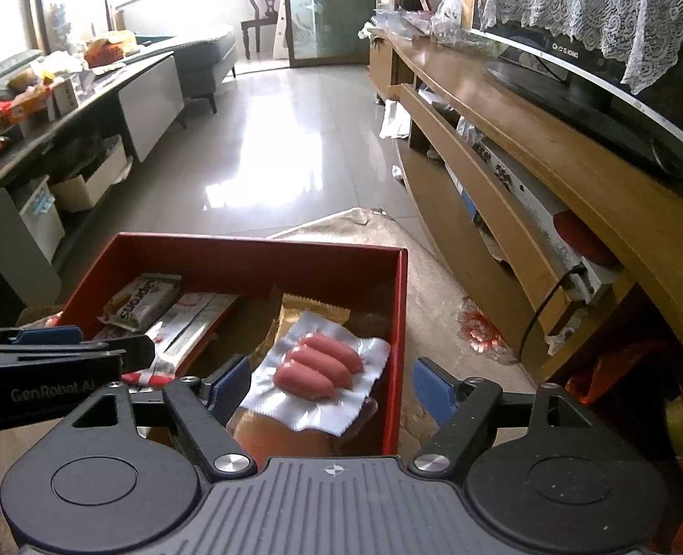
1. is point [339, 59] more distant from the lens than point [451, 427]
Yes
2. Compared with point [472, 326], is point [558, 340] closer to the camera?
No
3. distance camera point [391, 183]
Approximately 0.974 m.
4. Point [451, 427] and point [558, 340]: distance?
0.398 m
5. Is it the case that point [228, 75] lies farther from the camera than point [189, 260]?
Yes
